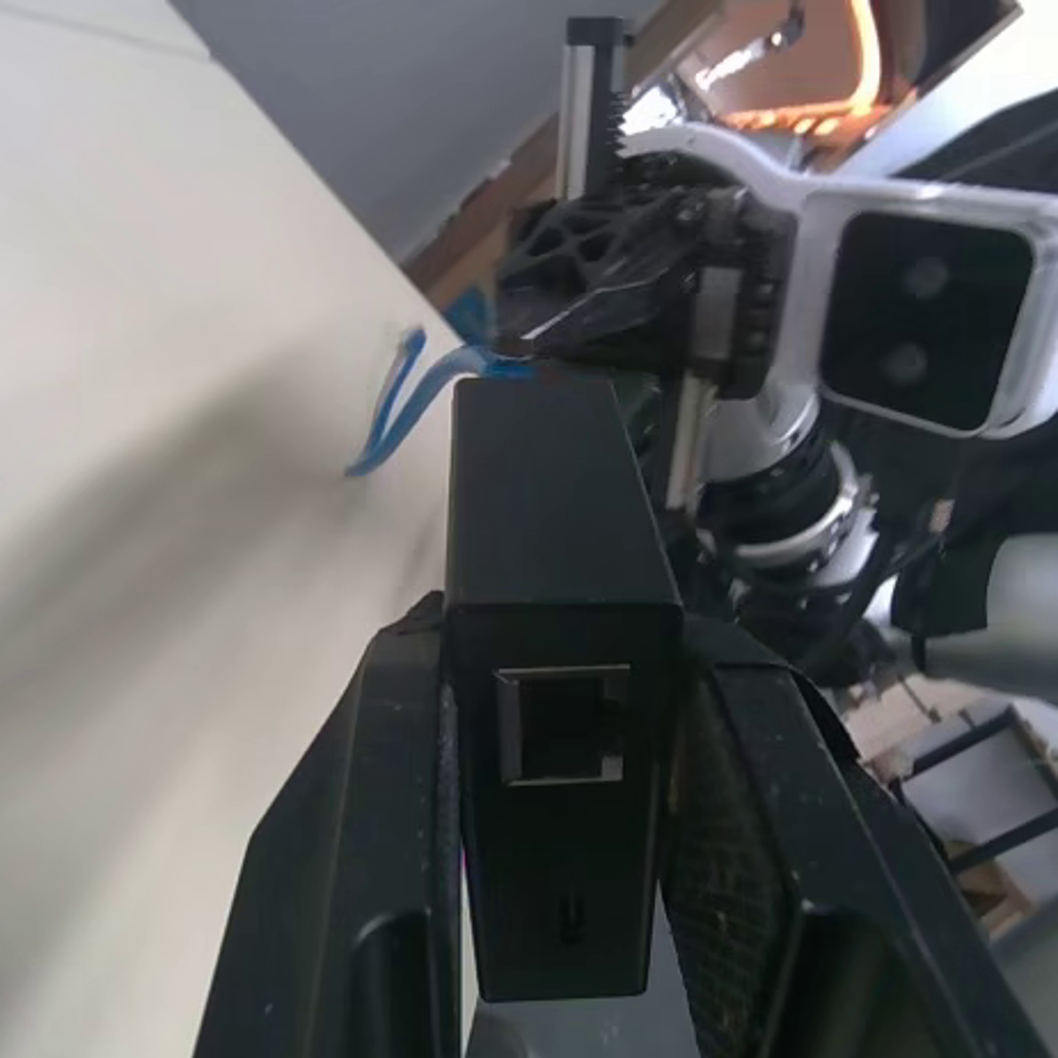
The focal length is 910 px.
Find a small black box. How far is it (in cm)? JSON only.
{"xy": [564, 619], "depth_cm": 7.9}
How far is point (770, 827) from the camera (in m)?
0.062
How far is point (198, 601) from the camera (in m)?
0.290
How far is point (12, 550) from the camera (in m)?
0.244
